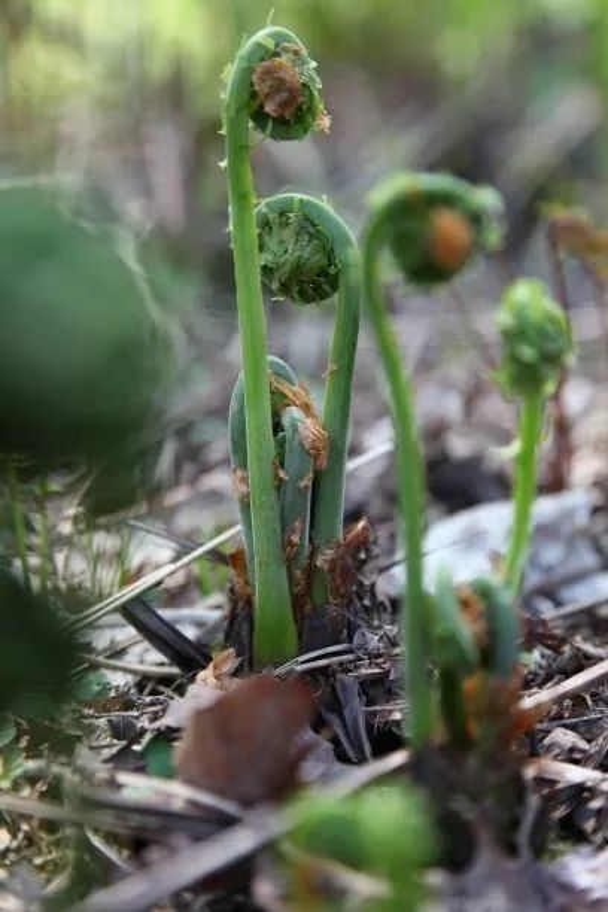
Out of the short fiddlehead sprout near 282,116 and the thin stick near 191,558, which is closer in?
The short fiddlehead sprout.

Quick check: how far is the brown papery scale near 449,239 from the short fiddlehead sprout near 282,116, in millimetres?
88 mm.

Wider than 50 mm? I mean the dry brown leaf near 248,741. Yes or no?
No.

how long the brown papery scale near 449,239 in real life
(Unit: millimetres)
15 mm.

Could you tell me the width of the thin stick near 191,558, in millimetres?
3 mm.

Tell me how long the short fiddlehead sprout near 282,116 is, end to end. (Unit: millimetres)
171 mm.

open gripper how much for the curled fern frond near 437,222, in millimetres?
30 mm.

